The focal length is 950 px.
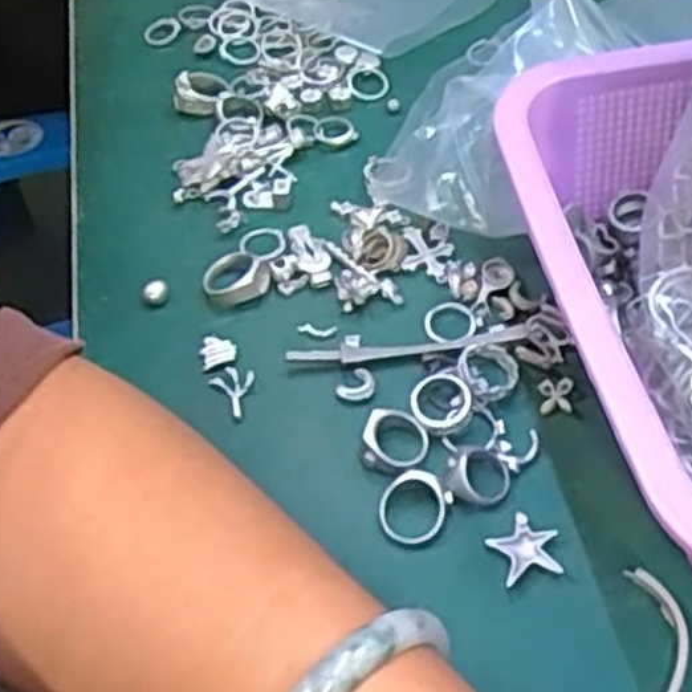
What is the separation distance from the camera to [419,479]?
34.6cm

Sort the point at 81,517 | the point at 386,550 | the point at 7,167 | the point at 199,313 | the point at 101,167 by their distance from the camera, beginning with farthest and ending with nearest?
the point at 7,167, the point at 101,167, the point at 199,313, the point at 386,550, the point at 81,517

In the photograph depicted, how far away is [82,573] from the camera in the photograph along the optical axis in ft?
0.89

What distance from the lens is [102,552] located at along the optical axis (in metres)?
0.27

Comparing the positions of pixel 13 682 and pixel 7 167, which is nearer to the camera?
pixel 13 682

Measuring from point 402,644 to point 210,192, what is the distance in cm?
25.3

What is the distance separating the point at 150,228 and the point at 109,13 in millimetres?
173

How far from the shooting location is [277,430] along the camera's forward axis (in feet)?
1.22

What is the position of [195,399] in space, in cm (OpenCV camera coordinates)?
(-5.8, 2.0, 38.4)

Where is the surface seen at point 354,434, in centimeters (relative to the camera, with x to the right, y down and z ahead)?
(0.4, 3.2, 36.5)

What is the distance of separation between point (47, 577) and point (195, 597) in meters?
0.04

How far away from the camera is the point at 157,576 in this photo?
0.880ft

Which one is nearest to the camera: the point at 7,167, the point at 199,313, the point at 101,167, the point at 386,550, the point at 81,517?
the point at 81,517

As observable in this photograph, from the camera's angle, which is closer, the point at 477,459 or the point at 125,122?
the point at 477,459

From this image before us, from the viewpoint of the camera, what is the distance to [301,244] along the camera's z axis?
1.377ft

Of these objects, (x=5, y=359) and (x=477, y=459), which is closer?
(x=5, y=359)

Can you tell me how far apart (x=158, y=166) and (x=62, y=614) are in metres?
0.25

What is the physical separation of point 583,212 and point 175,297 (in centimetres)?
17.8

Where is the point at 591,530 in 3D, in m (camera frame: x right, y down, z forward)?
(0.086, 0.064, 0.338)

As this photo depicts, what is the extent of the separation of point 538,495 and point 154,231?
20.8 centimetres

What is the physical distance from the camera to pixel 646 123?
38.5 centimetres

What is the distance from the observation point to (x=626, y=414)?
0.28 metres

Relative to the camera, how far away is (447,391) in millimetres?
375
